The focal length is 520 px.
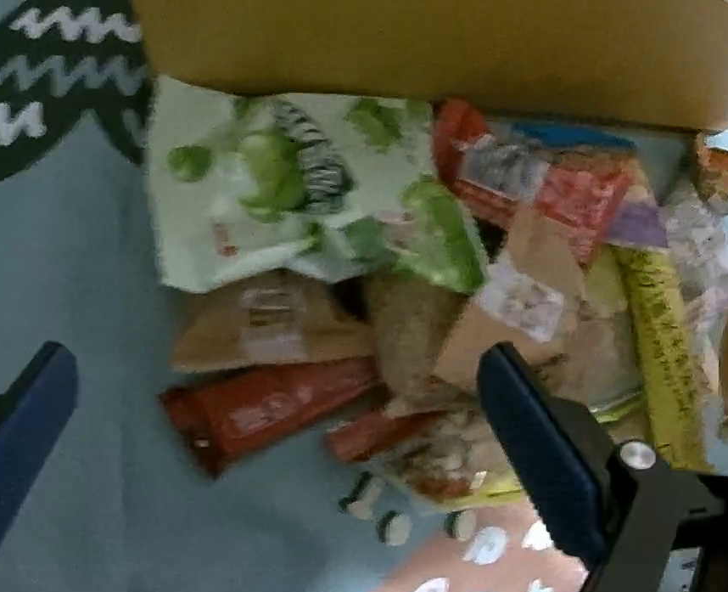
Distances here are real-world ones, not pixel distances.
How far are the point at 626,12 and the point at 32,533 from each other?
28.3 cm

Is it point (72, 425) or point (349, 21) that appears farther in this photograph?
point (72, 425)

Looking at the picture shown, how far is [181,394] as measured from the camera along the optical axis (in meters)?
0.17

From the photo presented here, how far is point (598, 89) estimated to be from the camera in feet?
0.64

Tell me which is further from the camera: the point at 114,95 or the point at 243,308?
the point at 114,95

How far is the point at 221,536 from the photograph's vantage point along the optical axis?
0.593 ft

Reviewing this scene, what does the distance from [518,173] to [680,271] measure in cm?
10.8

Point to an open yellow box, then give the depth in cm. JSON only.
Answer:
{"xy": [446, 18], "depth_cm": 14.0}

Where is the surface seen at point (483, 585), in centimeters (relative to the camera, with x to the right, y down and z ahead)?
(5.9, 13.3, 20.8)

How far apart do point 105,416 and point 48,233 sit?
0.07 metres

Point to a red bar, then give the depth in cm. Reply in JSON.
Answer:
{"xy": [268, 413], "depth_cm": 17.7}

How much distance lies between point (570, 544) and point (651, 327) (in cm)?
15.8

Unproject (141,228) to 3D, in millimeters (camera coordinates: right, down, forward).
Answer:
(-84, -24, 184)

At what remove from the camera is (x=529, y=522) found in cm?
21.5

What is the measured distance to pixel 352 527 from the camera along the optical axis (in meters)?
0.19

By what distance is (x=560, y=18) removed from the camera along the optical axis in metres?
0.14

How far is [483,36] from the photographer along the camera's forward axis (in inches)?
5.89

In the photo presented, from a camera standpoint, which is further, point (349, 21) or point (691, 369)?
point (691, 369)

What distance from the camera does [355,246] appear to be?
149mm
